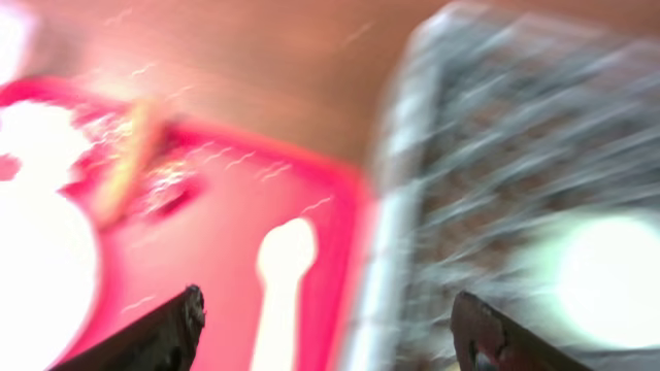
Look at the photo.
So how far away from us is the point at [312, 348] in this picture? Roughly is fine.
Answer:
~30 cm
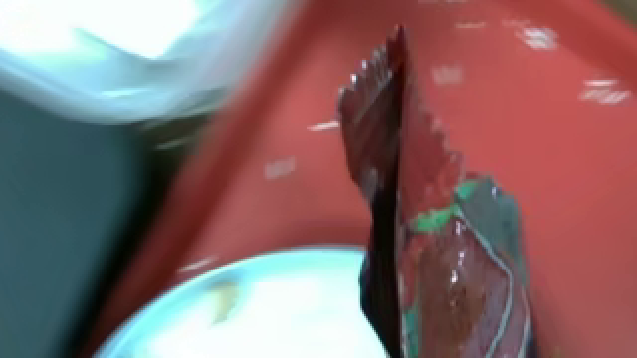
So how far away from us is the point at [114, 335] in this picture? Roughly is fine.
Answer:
~24 cm
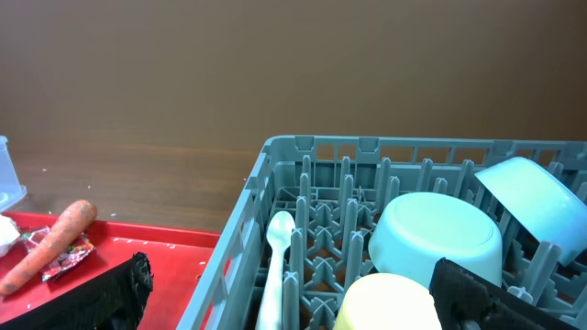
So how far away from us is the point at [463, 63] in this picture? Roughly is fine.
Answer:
~52 cm
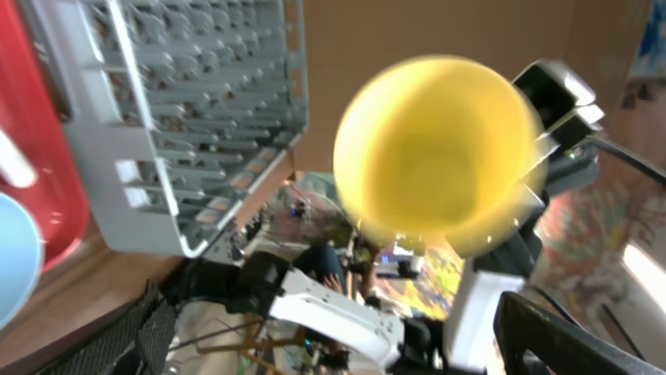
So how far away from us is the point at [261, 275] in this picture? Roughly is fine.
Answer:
~47 cm
